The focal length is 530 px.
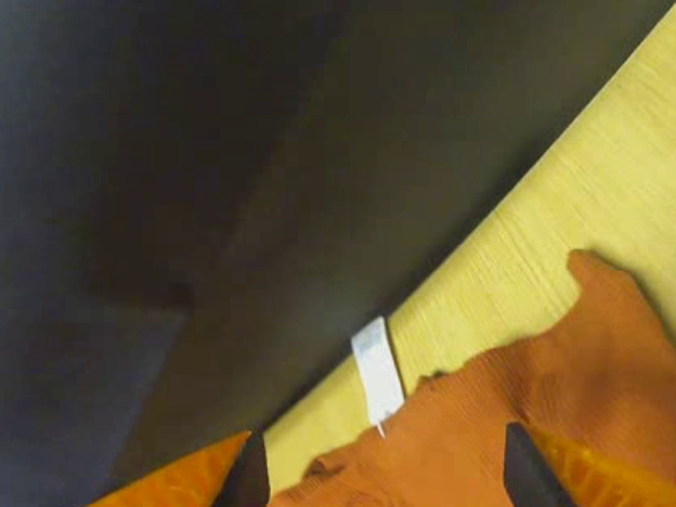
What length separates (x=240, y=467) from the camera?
12.6cm

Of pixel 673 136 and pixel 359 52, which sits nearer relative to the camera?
pixel 359 52

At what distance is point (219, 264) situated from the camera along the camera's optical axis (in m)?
0.282

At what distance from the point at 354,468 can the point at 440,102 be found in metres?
0.371

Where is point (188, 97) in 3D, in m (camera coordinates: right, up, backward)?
(-0.058, 0.066, -0.185)

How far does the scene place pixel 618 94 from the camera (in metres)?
0.320

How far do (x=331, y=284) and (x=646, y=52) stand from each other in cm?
30.1

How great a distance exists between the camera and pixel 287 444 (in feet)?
1.908

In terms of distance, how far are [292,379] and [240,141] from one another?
0.346m

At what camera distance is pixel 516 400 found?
30.7cm

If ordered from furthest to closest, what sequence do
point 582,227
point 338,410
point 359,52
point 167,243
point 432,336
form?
point 338,410
point 432,336
point 582,227
point 167,243
point 359,52

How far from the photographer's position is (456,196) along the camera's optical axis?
1.151ft

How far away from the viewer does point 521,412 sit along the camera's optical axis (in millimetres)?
303

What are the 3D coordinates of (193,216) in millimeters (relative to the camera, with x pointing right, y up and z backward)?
(-69, 19, -240)

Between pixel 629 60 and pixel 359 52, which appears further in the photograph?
pixel 629 60

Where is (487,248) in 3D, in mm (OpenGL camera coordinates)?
(118, 3, -403)

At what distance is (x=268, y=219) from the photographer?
10.64 inches

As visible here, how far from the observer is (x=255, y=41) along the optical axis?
178 mm

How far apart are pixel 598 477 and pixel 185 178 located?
0.199 metres

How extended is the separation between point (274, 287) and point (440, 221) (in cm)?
13.1

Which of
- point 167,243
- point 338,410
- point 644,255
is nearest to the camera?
point 167,243

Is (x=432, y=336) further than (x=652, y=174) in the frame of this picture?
Yes

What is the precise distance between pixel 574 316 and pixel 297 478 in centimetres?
40.1
